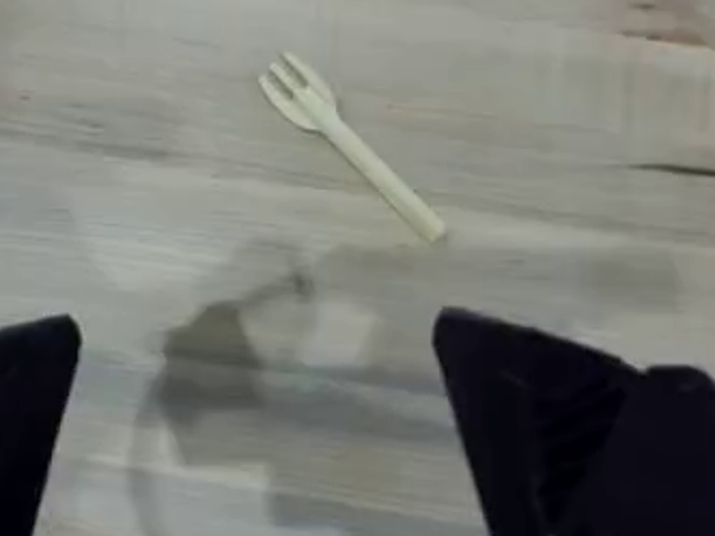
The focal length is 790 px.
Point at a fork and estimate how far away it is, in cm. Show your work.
Pixel: (354, 143)
Endpoints: (269, 64), (443, 237)
Size in pixels = √((443 − 269)² + (237 − 64)²) = 245 px
Real size ≈ 11.4 cm
Depth = focal length × real size ÷ size in pixels = 790 × 11.4 ÷ 245 = 36.8 cm
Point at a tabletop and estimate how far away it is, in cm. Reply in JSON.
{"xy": [673, 91], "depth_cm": 36.5}
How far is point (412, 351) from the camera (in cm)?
36.8
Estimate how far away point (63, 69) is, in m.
0.376
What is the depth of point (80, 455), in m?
0.374
